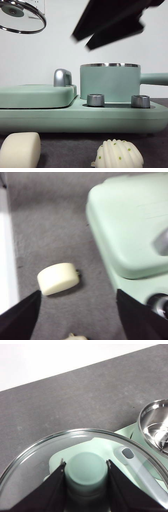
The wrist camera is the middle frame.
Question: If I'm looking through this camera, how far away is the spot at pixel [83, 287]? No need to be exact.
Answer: About 0.27 meters.

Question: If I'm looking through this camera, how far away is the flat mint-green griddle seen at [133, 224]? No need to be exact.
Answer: About 0.23 meters.

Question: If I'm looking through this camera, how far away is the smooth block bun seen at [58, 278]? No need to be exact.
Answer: About 0.24 meters.

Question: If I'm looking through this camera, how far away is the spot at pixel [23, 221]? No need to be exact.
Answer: About 0.33 meters.

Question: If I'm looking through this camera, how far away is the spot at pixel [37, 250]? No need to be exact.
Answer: About 0.30 meters.

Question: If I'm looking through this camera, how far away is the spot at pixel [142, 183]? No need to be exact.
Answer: About 0.27 meters.

